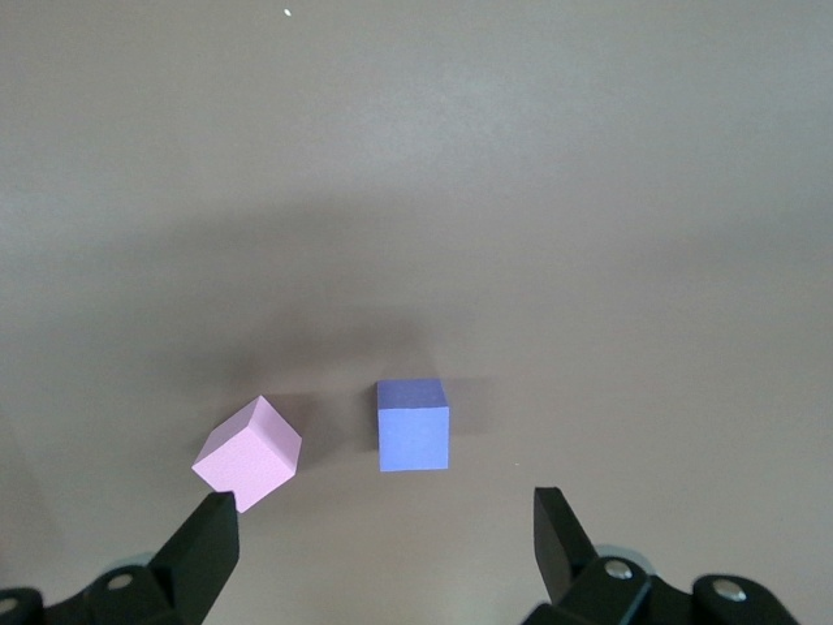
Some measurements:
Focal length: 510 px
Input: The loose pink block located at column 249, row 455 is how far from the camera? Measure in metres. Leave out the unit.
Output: 0.41
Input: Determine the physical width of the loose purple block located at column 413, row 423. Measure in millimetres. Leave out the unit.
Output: 60
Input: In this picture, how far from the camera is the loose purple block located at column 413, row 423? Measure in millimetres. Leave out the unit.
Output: 425
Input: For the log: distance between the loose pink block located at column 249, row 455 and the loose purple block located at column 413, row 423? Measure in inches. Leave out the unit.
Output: 5
